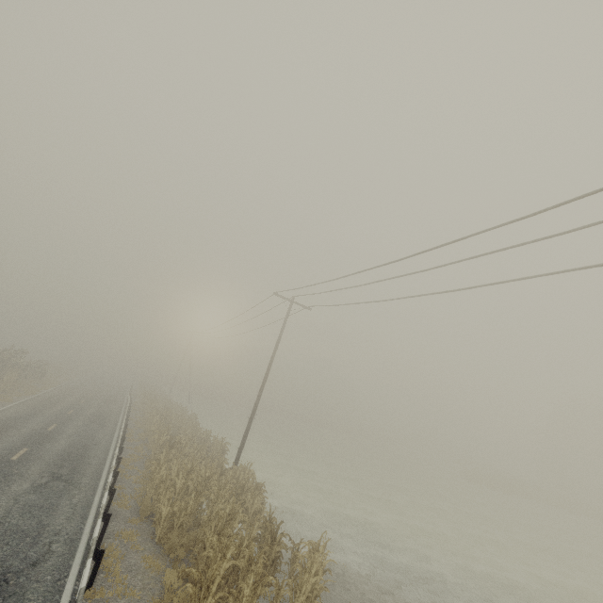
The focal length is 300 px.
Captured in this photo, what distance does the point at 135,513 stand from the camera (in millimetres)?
11719

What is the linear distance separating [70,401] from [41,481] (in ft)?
64.0

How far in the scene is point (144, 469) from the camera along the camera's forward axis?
16.1 m

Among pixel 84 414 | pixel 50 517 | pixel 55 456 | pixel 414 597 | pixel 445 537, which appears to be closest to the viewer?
pixel 50 517

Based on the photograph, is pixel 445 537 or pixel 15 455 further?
pixel 445 537

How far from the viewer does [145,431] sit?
24.4m

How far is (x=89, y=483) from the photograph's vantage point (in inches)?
505

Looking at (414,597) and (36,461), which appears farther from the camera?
(36,461)

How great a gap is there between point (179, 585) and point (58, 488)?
719cm

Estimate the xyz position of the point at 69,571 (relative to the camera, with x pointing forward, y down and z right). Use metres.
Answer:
(7.76, 6.95, -5.98)

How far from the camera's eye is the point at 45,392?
29.7 metres

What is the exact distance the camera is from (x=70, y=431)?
1903cm

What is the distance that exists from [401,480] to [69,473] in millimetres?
34623

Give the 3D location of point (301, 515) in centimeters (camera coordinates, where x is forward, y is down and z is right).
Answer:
(1672, 1189, -3)

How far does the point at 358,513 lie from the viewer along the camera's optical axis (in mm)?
19844

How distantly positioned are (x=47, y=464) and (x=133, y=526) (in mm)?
5960

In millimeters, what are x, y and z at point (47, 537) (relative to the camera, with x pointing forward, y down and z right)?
(8750, 6850, -7369)

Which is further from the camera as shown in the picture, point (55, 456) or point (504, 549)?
point (504, 549)

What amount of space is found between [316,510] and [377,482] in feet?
53.0

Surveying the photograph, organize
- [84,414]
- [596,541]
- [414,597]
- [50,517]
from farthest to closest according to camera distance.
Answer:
[596,541]
[84,414]
[414,597]
[50,517]

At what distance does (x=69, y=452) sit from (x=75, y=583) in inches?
403

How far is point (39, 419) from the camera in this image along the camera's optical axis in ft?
64.8
